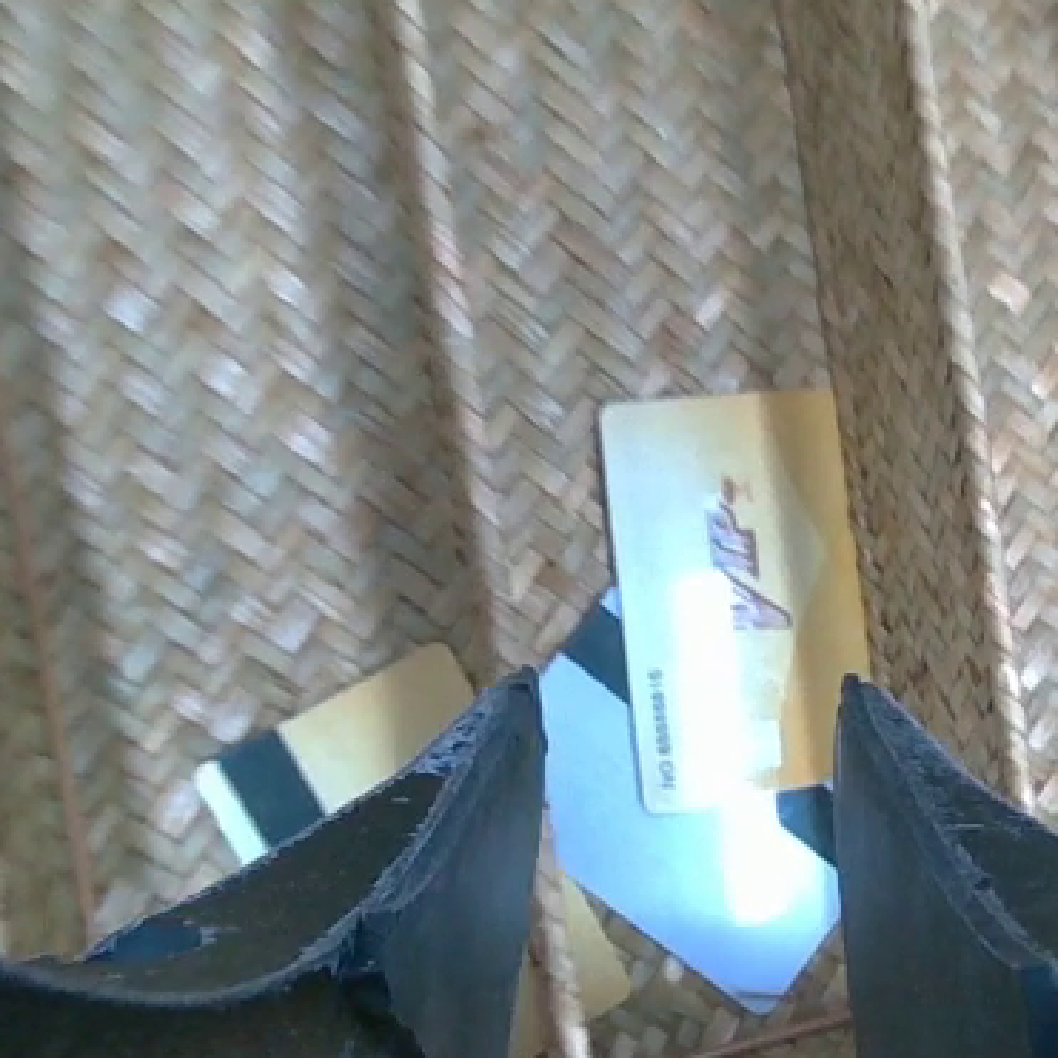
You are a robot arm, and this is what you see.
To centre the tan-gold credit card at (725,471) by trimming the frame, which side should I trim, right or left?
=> left
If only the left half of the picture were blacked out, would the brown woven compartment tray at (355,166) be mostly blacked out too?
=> yes
